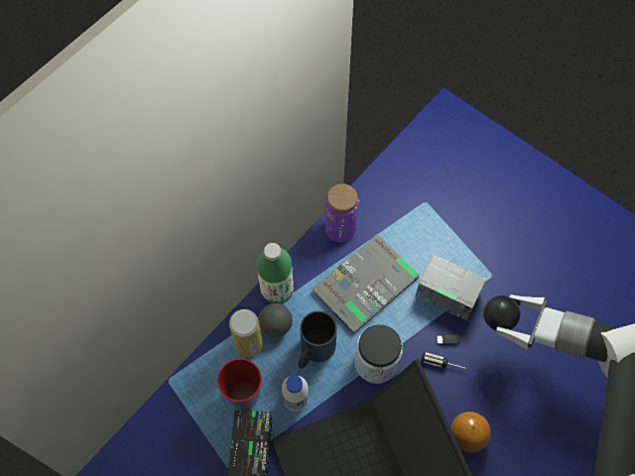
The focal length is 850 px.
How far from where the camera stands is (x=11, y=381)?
1.770 m

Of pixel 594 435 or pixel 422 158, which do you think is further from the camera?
pixel 422 158

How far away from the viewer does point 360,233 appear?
1.793 metres

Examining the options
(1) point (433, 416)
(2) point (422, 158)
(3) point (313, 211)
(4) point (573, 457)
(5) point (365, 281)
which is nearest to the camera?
(1) point (433, 416)

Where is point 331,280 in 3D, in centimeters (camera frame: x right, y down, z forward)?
(2.9, 8.5, 173.0)

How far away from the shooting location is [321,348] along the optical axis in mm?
1595

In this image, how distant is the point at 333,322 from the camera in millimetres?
1607

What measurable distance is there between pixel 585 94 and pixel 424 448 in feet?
6.246

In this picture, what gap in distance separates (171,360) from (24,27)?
1.468 metres

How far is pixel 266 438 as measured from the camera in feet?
5.029

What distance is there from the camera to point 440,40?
3112 mm

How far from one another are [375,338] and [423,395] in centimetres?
14.7

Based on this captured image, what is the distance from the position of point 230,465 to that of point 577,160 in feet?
6.079

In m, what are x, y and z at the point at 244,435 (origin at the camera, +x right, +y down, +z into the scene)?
(-0.131, 0.356, 1.535)

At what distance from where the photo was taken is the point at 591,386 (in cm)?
165.2

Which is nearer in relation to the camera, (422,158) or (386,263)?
(386,263)

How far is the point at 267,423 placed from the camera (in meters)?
1.544
